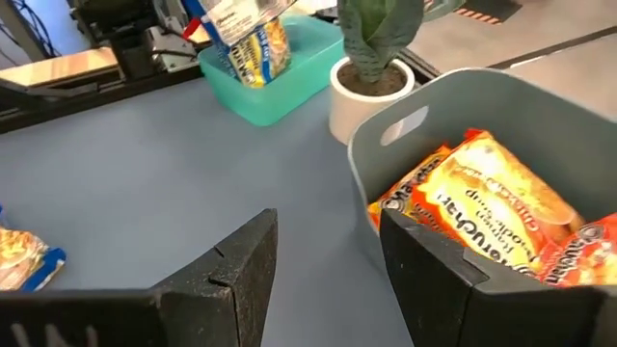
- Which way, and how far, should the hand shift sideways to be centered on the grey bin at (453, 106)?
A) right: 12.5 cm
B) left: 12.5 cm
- A)
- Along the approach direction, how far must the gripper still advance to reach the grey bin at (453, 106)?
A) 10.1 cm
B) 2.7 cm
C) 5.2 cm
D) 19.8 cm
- D)
